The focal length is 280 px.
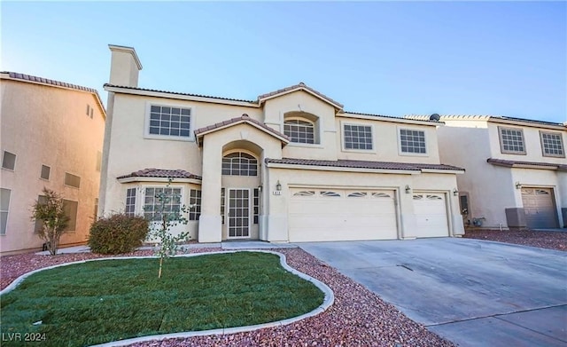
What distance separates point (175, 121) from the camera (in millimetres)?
14305

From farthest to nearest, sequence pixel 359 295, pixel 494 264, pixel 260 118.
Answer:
pixel 260 118, pixel 494 264, pixel 359 295

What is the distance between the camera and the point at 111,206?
12.8 metres

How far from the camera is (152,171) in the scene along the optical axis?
1255cm

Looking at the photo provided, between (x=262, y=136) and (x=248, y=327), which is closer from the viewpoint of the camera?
(x=248, y=327)

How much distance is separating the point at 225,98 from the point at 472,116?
55.9ft

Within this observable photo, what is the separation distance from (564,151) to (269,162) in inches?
916

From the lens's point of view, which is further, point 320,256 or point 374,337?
point 320,256

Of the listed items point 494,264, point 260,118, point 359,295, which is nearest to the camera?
point 359,295

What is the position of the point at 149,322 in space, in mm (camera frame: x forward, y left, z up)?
(4090, 1991, -2208)

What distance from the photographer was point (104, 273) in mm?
6742

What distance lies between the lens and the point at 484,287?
6277mm

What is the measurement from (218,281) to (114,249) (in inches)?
212

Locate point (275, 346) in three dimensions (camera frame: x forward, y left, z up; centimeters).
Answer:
(352, 10, -221)

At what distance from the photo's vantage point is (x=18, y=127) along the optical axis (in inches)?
459

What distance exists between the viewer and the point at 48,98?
13.4m

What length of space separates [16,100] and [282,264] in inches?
519

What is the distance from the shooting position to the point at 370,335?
3.95 metres

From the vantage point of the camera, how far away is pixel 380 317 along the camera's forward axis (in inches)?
181

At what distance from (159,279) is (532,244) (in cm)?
1495

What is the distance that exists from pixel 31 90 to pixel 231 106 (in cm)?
891

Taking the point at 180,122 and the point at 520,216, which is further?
the point at 520,216

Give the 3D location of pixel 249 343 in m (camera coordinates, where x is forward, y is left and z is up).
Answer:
(3.61, 0.45, -2.21)
